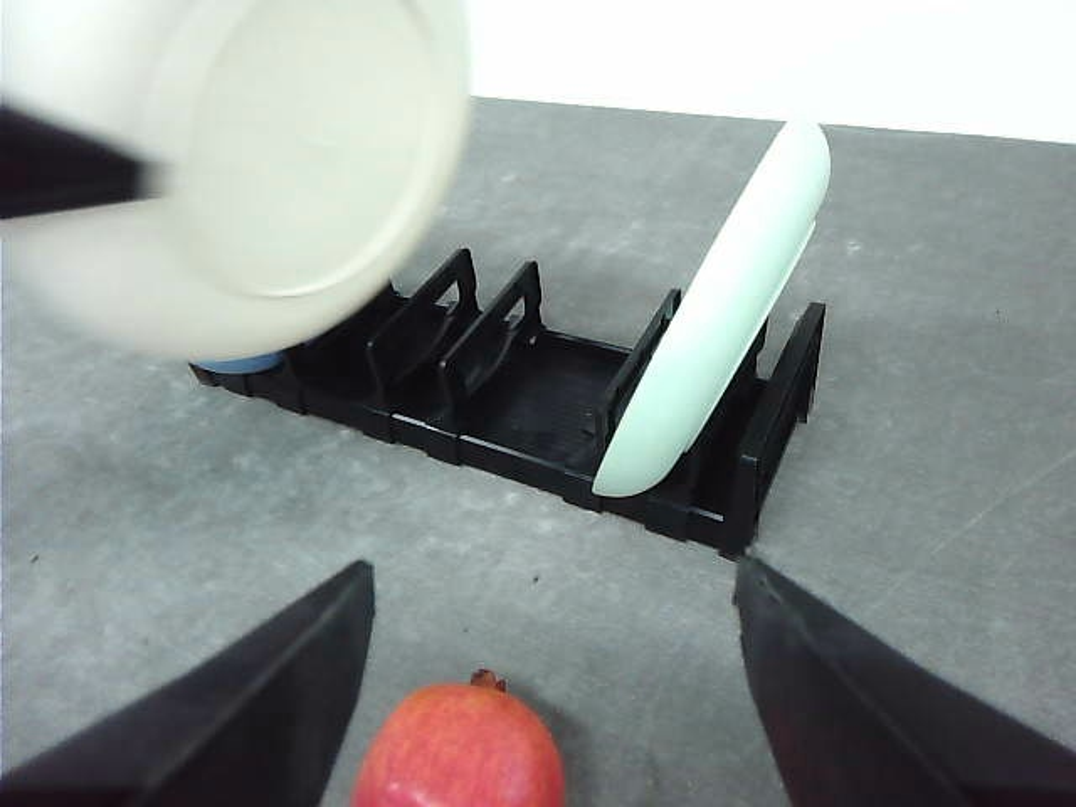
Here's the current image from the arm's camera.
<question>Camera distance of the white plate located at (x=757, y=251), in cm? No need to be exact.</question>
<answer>It's 28 centimetres away.</answer>
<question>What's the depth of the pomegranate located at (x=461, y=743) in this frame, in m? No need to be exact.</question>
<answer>I'd say 0.26 metres.</answer>
